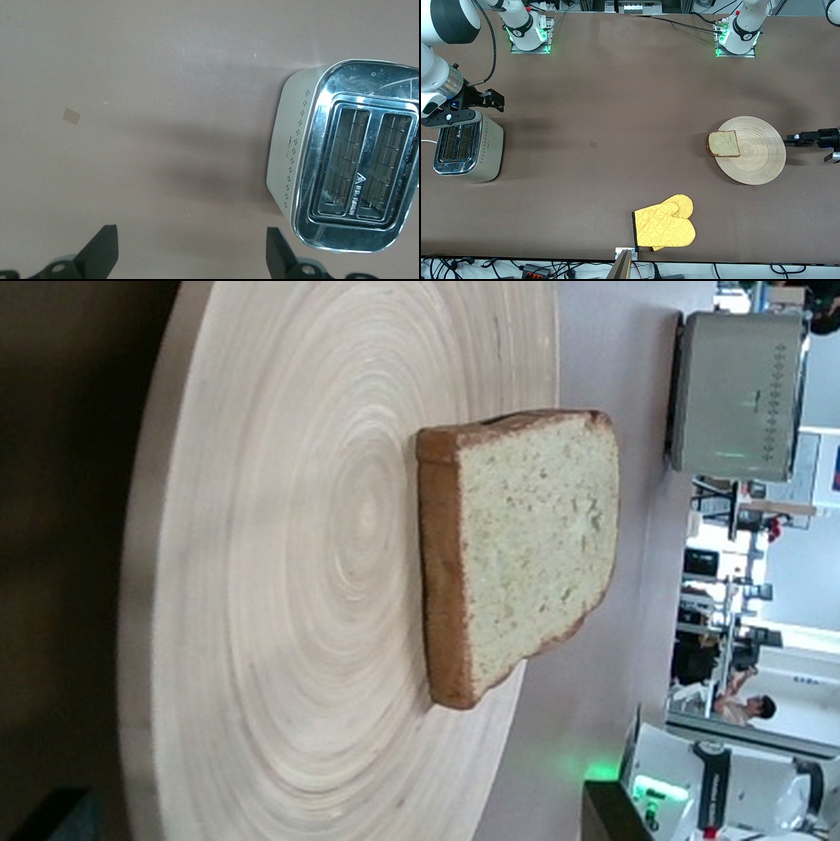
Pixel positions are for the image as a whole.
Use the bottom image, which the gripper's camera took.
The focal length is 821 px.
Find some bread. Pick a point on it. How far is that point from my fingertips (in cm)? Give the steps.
Where the fingertips would meet: at (344, 800), depth ≈ 16.4 cm
Bread: at (526, 546), depth ≈ 35.9 cm
Forward = object depth - fingertip depth = 35.9 - 16.4 = 19.5 cm
Right of the fingertips ≈ 6.8 cm
Down from the fingertips ≈ -3.8 cm
Total distance = sqrt(forward^2 + right^2 + down^2) = sqrt(19.5^2 + 6.8^2 + (-3.8)^2) = 21.0 cm
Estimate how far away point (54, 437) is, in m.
0.17
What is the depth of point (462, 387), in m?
0.34
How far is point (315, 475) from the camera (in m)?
0.25
